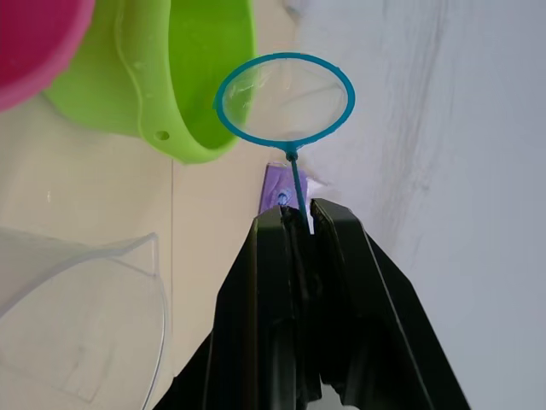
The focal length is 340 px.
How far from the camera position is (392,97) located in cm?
65.1

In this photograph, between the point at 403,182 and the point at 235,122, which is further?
the point at 403,182

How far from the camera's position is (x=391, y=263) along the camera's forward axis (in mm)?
65

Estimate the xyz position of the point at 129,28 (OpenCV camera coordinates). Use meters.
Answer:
(-0.060, -0.073, 0.138)

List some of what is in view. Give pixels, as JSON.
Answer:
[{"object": "net", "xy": [283, 97]}]

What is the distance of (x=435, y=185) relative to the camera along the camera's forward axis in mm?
652

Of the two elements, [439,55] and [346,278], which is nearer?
[346,278]

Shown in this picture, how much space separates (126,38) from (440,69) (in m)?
0.63

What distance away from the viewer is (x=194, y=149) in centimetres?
18.3

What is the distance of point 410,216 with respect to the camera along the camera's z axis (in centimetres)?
68.7

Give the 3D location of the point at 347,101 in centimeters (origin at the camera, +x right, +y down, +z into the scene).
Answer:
(4.1, -5.6, 18.2)

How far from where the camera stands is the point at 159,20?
137 millimetres

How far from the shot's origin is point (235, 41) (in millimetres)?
226

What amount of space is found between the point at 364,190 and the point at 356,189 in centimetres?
1.8

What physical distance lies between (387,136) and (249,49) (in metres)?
0.51

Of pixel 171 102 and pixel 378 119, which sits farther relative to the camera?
pixel 378 119

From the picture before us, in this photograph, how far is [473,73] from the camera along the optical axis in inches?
23.35

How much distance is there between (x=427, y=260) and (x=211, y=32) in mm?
635
